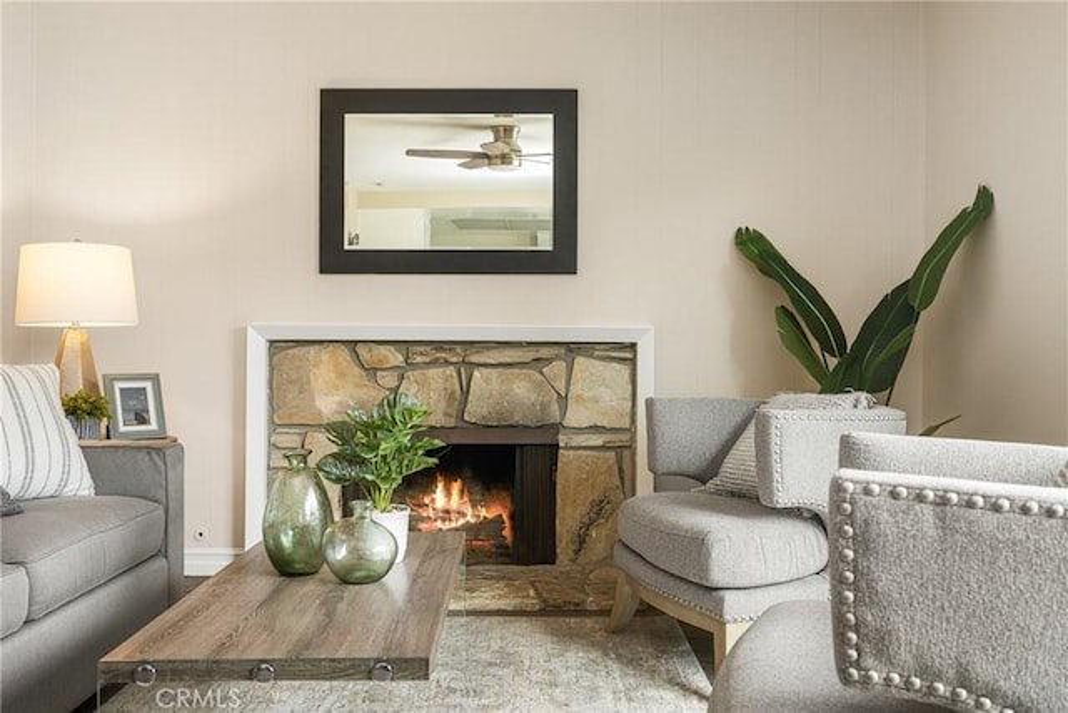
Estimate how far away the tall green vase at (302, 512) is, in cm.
211.9
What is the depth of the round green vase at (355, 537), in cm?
201.8
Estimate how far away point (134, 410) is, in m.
3.393
